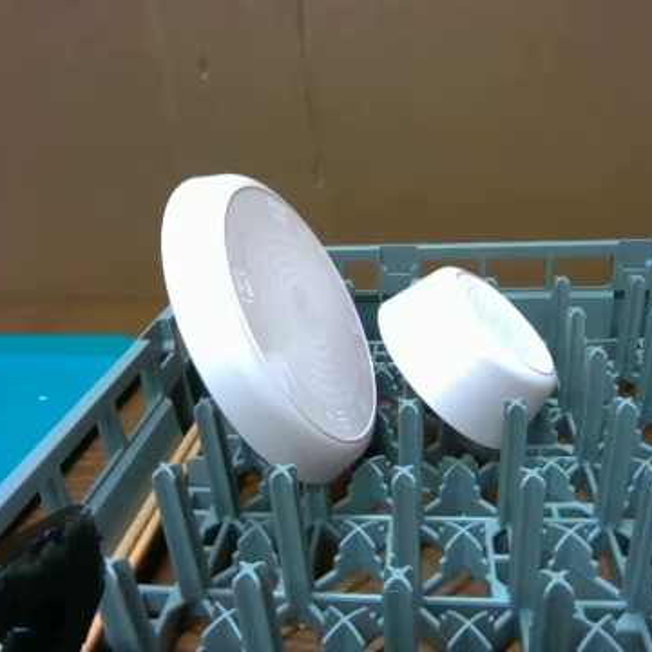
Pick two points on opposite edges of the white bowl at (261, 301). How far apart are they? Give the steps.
Real size: about 16.6 cm
Edge pixels: (202, 177), (336, 473)
Size in pixels = sqrt((336 - 202)^2 + (473 - 177)^2) = 325 px
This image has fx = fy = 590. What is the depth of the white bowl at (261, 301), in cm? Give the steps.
Distance = focal length * real size / size in pixels = 590 * 16.6 / 325 = 30.1 cm
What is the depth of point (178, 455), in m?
0.367
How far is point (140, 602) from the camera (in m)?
0.221
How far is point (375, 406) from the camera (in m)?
0.368
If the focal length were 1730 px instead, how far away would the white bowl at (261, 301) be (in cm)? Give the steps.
Distance = focal length * real size / size in pixels = 1730 * 16.6 / 325 = 88.4 cm
